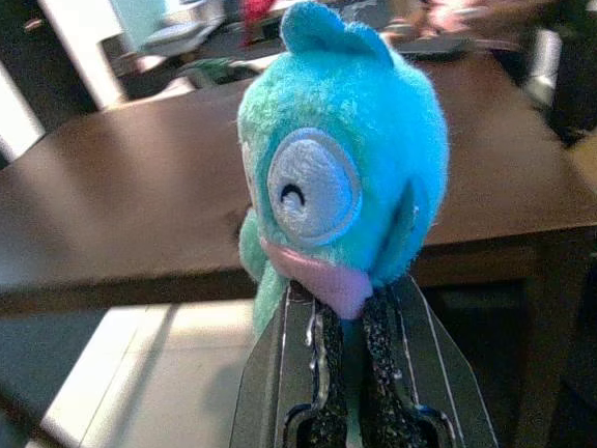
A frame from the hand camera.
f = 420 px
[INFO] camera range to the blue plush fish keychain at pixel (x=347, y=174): 74mm.
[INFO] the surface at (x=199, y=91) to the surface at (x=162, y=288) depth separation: 495mm.
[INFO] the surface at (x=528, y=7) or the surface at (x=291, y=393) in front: The surface at (x=291, y=393).
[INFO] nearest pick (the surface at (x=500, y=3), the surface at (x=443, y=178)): The surface at (x=443, y=178).
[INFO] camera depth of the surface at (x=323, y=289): 80mm.
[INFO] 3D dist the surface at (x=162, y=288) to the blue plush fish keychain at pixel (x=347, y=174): 410mm.
